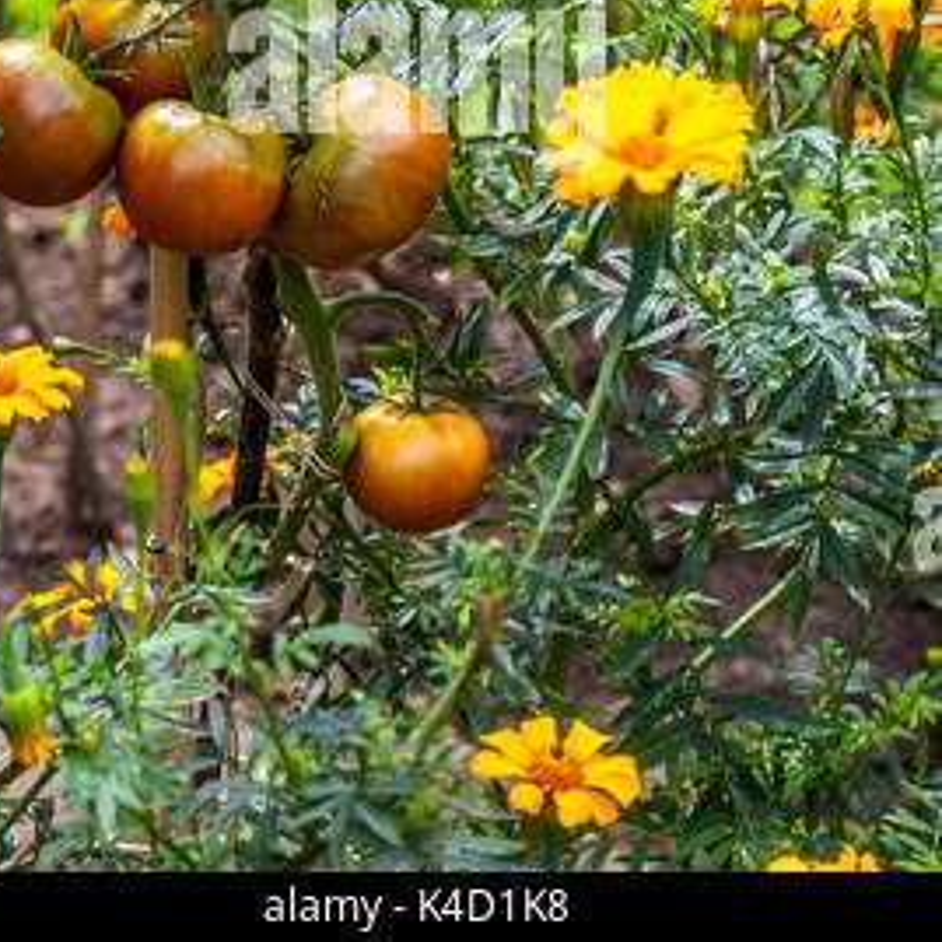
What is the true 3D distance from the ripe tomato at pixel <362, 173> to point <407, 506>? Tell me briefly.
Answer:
Estimated: 4.6 inches.
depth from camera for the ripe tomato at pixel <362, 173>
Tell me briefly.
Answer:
About 35.3 inches from the camera.
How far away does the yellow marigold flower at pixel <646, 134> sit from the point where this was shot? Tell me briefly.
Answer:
33.3 inches from the camera.
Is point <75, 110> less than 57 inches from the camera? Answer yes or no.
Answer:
Yes
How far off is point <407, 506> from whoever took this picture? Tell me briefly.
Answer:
It's 36.8 inches away.
